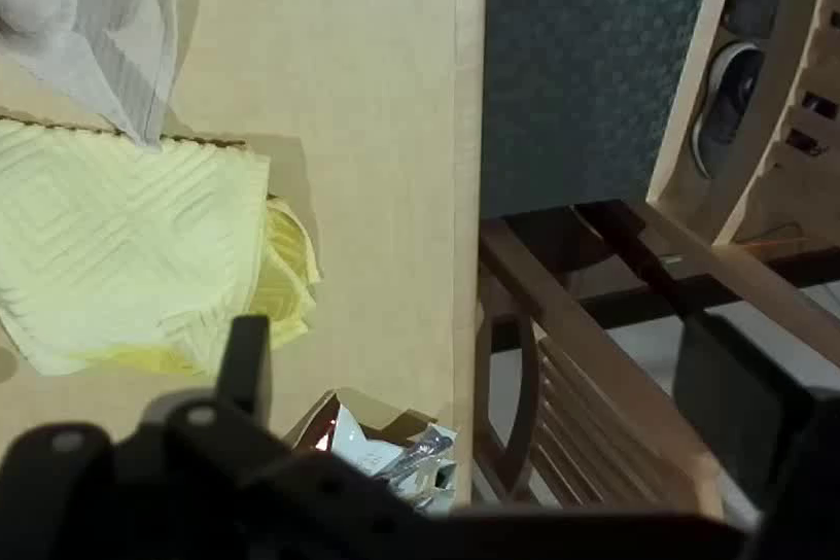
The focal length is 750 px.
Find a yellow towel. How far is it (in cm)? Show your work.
Location: (133, 245)
Edges: (110, 361), (136, 147)
Apparent size = √((136 - 110)² + (361 - 147)²) = 216 px
Physical size ≈ 15.7 cm
Distance = focal length · physical size / apparent size = 750 · 15.7 / 216 = 54.5 cm
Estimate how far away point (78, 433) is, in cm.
10.8
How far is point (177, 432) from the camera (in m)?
0.11
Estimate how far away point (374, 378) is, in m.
0.70
